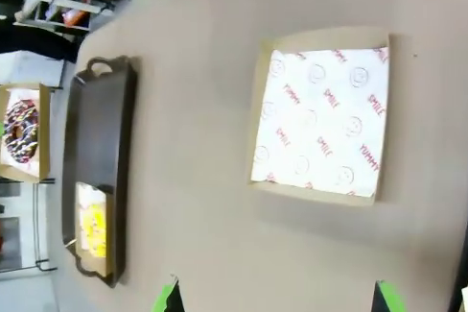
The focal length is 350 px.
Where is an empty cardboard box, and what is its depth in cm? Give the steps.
Pixel: (319, 116)
Edge pixels: (312, 200), (326, 29)
Span in the image = √((326 − 312)² + (200 − 29)²) = 172 px
Real span ≈ 15.9 cm
Distance from the camera = focal length × real span / span in the image = 350 × 15.9 / 172 = 32.4 cm
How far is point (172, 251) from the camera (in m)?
0.461
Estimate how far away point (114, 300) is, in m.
0.589
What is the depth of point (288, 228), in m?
0.341
